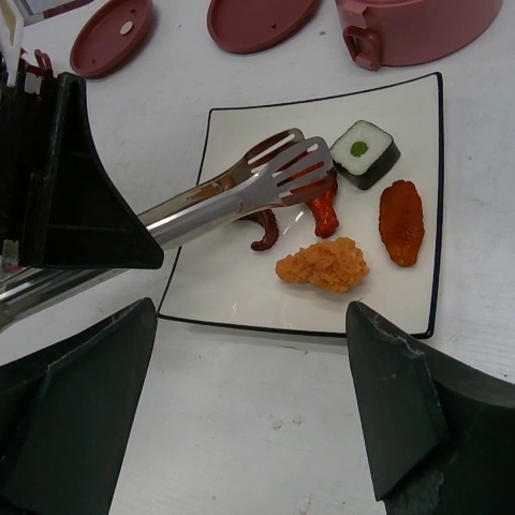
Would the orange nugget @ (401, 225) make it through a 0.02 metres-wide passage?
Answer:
Nope.
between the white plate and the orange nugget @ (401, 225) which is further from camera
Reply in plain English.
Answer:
The more distant is the white plate.
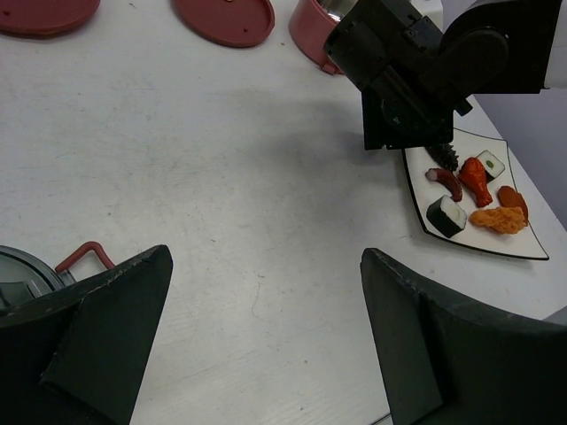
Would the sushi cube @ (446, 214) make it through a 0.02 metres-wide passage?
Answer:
Nope.
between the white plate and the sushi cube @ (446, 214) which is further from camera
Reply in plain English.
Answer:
The more distant is the white plate.
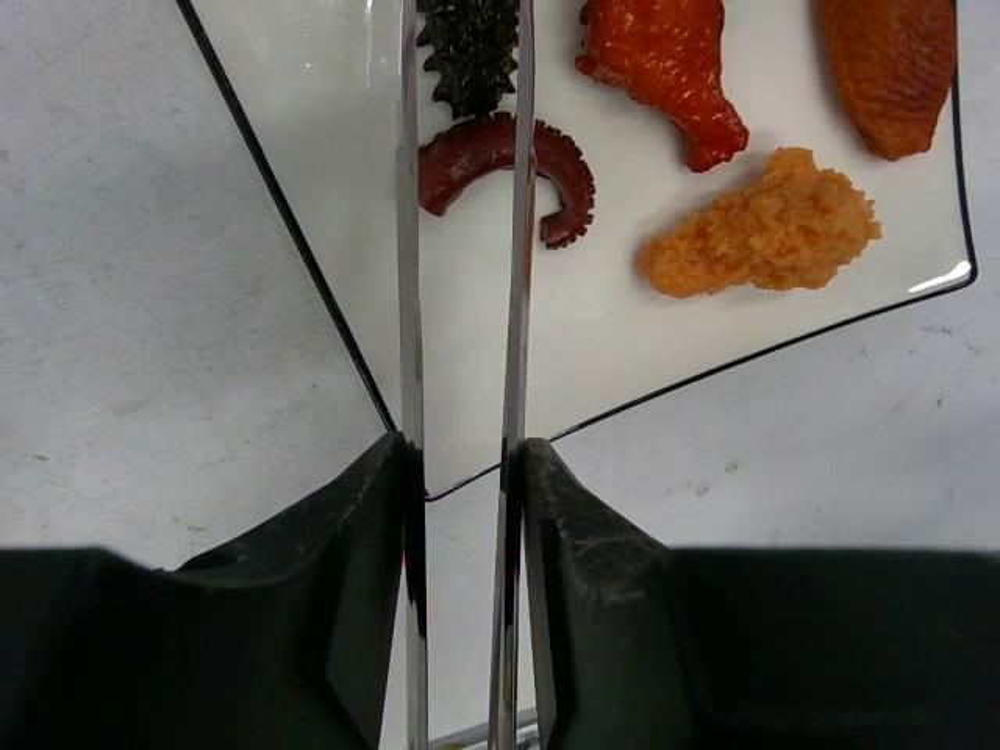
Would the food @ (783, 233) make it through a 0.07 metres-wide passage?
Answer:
Yep.
